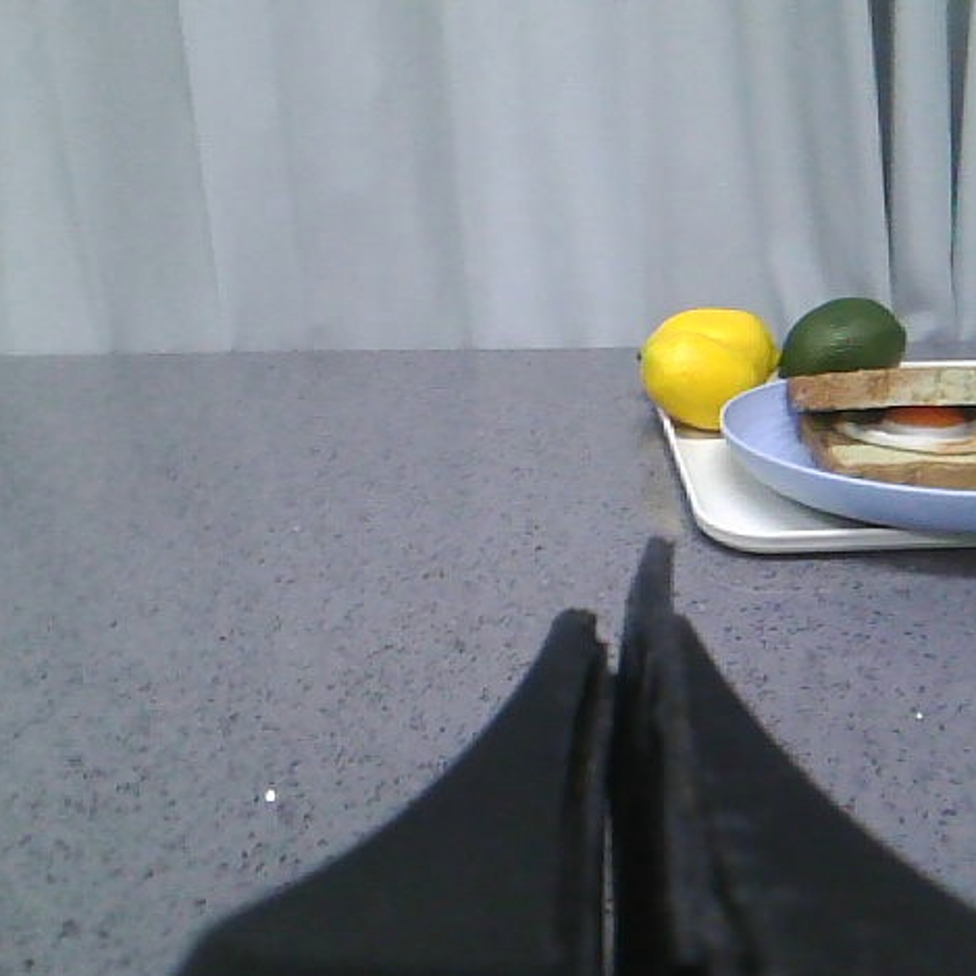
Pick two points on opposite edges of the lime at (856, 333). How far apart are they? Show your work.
Physical size ≈ 7.8 cm
Opposite edges: (784, 339), (905, 329)
Size in the image = √((905 - 784)² + (339 - 329)²) = 121 px
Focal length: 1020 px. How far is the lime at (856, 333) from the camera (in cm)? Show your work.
Distance from the camera = focal length · physical size / size in the image = 1020 · 7.8 / 121 = 65.8 cm
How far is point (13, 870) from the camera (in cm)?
30.1
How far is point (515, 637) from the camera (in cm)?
41.8
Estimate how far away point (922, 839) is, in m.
0.315
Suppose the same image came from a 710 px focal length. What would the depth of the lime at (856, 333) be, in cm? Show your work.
Distance from the camera = focal length · physical size / size in the image = 710 · 7.8 / 121 = 45.8 cm
